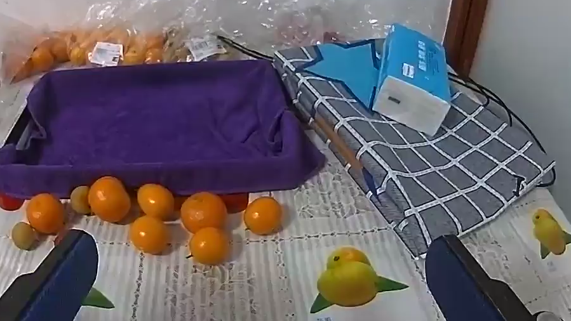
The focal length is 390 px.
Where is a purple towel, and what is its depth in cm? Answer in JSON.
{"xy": [209, 125], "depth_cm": 47.2}
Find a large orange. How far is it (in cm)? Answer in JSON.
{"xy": [202, 211], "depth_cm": 33.7}
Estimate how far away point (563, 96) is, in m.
0.481
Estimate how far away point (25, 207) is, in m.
0.361
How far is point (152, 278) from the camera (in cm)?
31.0
